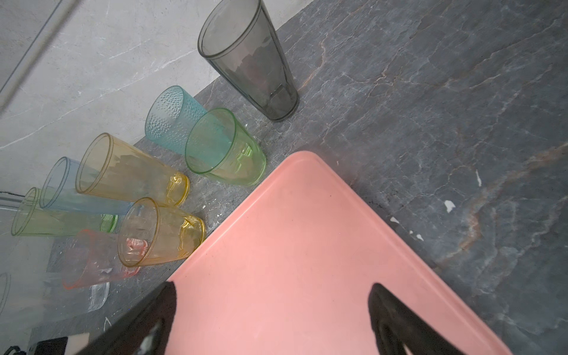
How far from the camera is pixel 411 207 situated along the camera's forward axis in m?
0.201

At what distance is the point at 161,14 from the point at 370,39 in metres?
0.349

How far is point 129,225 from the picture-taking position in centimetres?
28.2

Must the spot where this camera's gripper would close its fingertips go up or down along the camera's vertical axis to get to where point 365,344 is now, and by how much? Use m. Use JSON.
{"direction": "down", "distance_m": 0.096}

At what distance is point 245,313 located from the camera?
0.824 feet

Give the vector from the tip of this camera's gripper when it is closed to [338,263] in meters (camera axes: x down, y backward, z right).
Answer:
(0.037, -0.124, 0.074)

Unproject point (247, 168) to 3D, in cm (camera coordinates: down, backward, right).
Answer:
(-1.1, -26.0, -3.1)

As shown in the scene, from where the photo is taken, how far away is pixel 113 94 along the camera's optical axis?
44.0 cm

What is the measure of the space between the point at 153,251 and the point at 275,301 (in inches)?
6.21

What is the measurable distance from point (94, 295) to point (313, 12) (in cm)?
68.1

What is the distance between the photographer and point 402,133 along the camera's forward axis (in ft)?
0.741

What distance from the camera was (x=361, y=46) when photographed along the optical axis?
0.938ft

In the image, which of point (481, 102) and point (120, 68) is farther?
point (120, 68)

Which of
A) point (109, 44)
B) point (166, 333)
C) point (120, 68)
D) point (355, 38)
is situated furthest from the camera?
point (120, 68)

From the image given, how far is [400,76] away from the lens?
0.806ft

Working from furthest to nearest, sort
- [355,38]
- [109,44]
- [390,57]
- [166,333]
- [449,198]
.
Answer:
[109,44] > [355,38] > [390,57] > [449,198] > [166,333]

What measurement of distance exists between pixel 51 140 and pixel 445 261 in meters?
0.787

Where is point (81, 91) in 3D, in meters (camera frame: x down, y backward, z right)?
(-0.171, -0.420, -0.400)

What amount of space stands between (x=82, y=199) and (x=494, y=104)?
56.6 centimetres

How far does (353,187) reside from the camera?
0.767ft

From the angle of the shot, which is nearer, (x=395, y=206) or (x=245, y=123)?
(x=395, y=206)

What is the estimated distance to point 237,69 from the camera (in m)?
0.219

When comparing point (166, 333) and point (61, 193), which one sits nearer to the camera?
point (166, 333)

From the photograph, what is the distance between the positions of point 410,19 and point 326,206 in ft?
0.844

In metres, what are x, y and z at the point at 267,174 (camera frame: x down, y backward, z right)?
(-0.004, -0.299, -0.007)

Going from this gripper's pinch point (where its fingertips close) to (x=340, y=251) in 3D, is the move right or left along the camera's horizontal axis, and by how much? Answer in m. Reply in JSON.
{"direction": "right", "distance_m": 0.078}

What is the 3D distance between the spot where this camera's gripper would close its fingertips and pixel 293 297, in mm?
158
